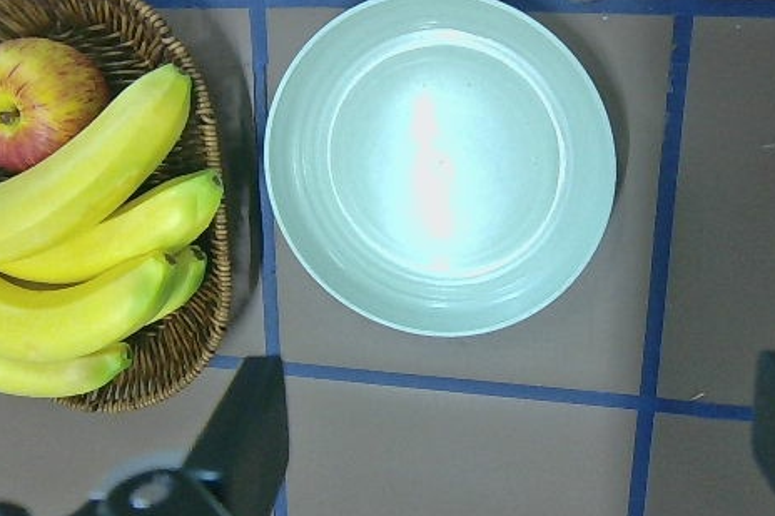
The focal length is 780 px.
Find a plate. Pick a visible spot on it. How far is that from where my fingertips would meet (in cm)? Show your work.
Where the fingertips would meet: pixel (518, 371), depth ≈ 15.9 cm
Plate: pixel (440, 157), depth ≈ 44.9 cm
Ahead = object depth - fingertip depth = 44.9 - 15.9 = 29.0 cm
Right of the fingertips ≈ -2.4 cm
Down from the fingertips ≈ -5.2 cm
Straight-line distance = √(ahead² + right² + down²) = √(29.0² + (-2.4)² + (-5.2)²) = 29.6 cm
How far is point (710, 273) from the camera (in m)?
0.448
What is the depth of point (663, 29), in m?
0.418
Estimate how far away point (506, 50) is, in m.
0.422
